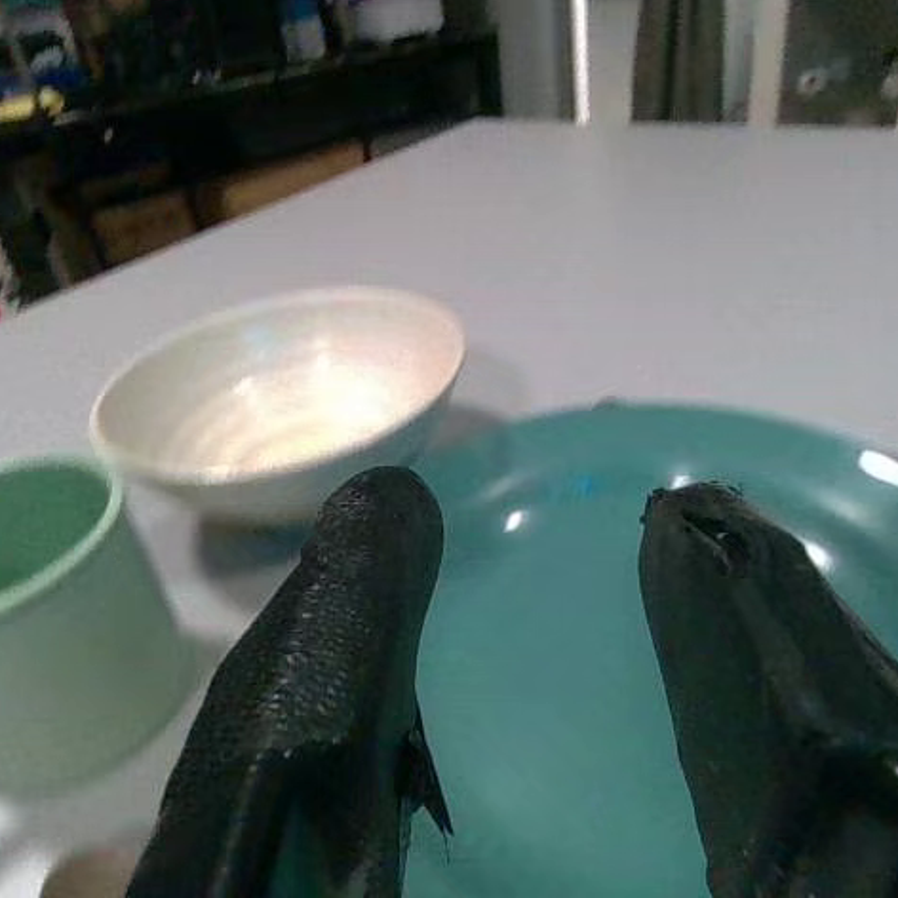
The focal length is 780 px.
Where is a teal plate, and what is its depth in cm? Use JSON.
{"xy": [548, 722], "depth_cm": 22.9}
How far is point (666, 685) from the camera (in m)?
0.093
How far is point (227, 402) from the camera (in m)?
0.363
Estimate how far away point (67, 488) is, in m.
0.251
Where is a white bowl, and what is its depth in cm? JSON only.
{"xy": [293, 392], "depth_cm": 37.3}
